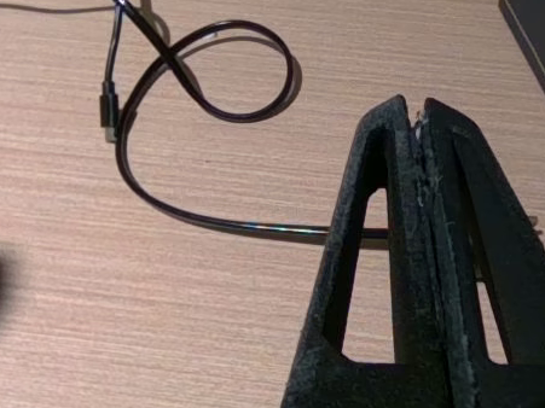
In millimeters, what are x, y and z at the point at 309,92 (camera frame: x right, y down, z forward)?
(19, -53, 369)

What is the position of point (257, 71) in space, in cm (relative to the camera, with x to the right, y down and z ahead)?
(-0.6, -6.5, 38.1)

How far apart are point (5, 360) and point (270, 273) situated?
0.10 metres

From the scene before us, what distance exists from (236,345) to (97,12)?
216 mm

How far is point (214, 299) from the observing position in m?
0.30

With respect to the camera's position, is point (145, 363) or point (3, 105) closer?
point (145, 363)

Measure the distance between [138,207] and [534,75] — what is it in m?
0.19

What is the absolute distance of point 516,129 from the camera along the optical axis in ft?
1.13

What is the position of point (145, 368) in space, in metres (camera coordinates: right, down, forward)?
(-0.044, 0.058, 0.286)

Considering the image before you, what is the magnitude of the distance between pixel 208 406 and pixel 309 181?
0.11 metres

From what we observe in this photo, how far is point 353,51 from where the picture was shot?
38.5 centimetres

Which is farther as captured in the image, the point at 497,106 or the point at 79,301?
the point at 497,106

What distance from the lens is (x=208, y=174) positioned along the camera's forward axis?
0.34 meters

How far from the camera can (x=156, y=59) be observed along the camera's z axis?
0.39 m

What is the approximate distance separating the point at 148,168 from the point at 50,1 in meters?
0.14

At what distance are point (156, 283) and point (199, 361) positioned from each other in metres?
0.04

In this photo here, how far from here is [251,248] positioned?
31.5 centimetres

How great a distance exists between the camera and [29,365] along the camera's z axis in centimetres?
29.1

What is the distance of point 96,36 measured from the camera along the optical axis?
40.5cm

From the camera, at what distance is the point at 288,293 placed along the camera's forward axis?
30.1 cm
